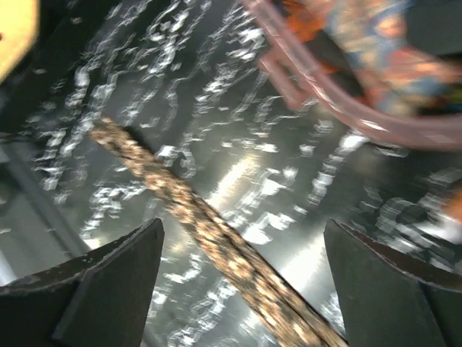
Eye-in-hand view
State the distance between the gripper fingertips and the strip at (302, 332).
Answer:
Approximately 23.9cm.
